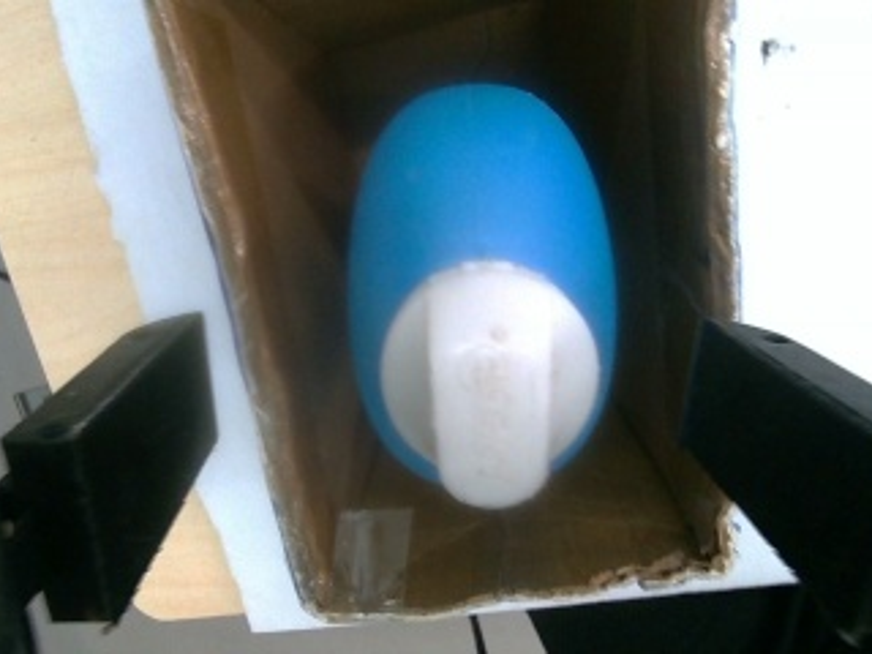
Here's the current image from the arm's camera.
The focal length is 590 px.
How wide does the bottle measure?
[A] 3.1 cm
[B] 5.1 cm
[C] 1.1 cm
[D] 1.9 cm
[B]
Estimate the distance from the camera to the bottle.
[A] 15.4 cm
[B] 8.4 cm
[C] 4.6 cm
[B]
